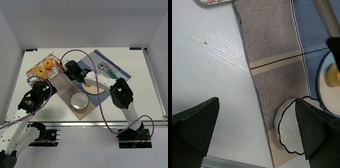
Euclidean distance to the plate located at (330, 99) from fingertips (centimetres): 33
